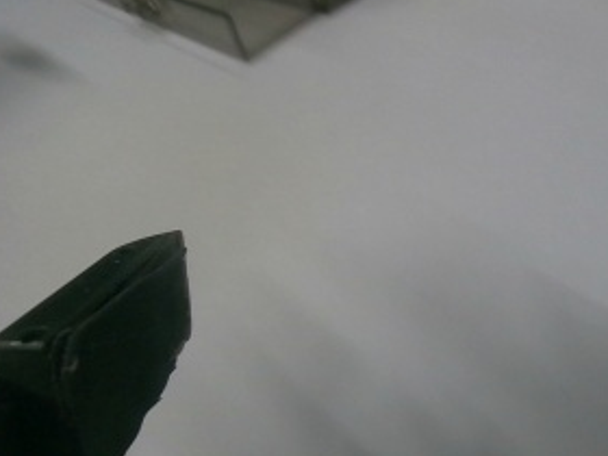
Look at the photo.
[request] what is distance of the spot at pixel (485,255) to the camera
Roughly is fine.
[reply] Roughly 16 cm.
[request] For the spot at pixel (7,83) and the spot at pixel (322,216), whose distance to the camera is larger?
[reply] The spot at pixel (7,83).
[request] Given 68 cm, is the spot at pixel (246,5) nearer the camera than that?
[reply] Yes.
